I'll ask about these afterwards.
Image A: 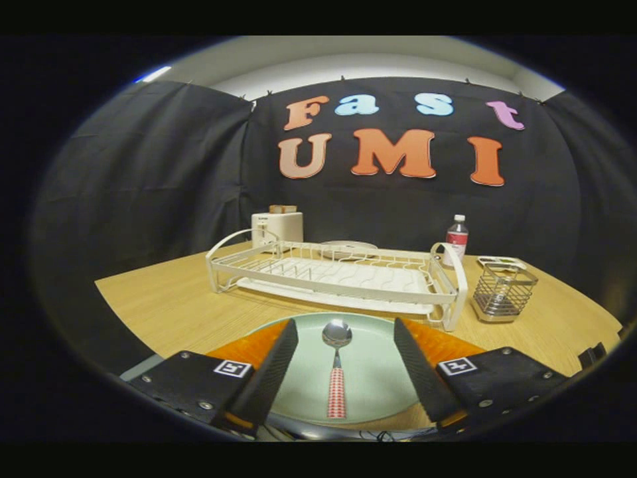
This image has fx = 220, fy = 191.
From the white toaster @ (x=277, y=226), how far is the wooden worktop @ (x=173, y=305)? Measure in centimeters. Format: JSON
{"estimate_cm": 45.5}
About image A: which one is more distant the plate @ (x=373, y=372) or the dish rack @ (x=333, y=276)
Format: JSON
{"estimate": "dish rack"}
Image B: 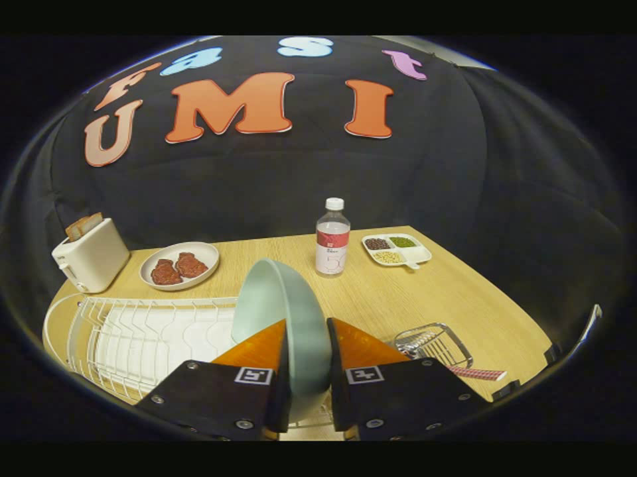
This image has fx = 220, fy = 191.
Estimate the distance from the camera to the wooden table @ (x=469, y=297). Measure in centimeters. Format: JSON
{"estimate_cm": 36.0}
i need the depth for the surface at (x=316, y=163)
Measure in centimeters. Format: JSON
{"estimate_cm": 55.0}
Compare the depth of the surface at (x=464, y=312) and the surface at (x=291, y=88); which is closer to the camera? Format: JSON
{"estimate": "surface at (x=464, y=312)"}
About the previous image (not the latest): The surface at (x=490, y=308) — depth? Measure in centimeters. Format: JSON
{"estimate_cm": 25.6}
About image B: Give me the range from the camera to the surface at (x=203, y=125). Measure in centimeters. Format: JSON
{"estimate_cm": 42.0}
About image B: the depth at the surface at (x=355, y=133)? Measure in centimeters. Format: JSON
{"estimate_cm": 52.8}
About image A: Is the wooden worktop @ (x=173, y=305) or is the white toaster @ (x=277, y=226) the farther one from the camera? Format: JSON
{"estimate": "white toaster"}
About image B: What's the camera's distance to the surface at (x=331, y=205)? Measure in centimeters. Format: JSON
{"estimate_cm": 38.1}
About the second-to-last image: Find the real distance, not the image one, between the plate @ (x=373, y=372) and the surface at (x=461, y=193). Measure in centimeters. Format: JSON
{"estimate_cm": 78.9}
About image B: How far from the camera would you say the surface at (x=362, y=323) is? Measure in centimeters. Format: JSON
{"estimate_cm": 31.3}
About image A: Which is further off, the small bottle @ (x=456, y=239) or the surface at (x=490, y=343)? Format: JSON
{"estimate": "small bottle @ (x=456, y=239)"}
